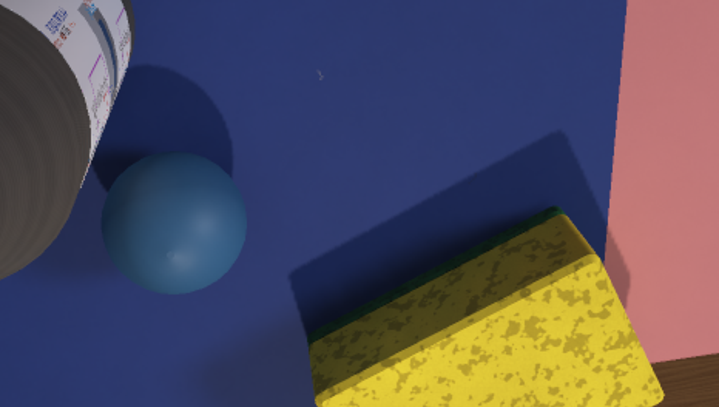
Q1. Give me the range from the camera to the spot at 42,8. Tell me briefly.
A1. Approximately 0.194 metres.

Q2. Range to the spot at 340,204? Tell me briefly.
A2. About 0.309 metres from the camera.

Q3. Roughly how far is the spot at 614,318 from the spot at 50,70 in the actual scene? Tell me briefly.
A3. Roughly 0.191 metres in a straight line.

